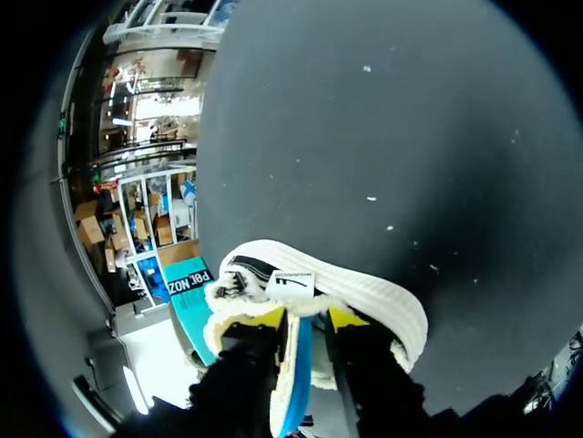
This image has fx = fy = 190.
Question: How much is the distance from pixel (325, 264) to pixel (204, 160) in cm?
Answer: 37.8

Question: In this picture, how far from the camera is pixel (325, 264) in cm?
Answer: 16.4

Question: Estimate how far from the lens pixel (438, 323) is. Use cm.
Answer: 9.8

Question: From where this photo was taken, how far away is pixel (250, 359) in cm?
Answer: 6.2

Question: Pixel (145, 239) — depth in cm?
Answer: 204.3

Question: What is the direct line distance between pixel (145, 239) and pixel (446, 201) in cm?
Answer: 306.0

Question: Of the two, pixel (446, 201) and pixel (204, 160), which is closest to the camera?
Answer: pixel (446, 201)

